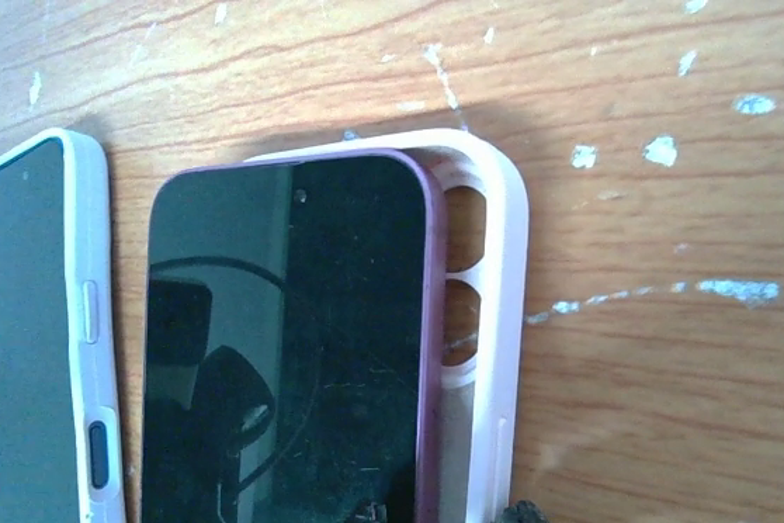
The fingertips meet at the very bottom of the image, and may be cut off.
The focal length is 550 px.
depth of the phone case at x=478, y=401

approximately 89 mm

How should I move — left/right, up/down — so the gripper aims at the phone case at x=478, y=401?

5 mm right, 23 mm up

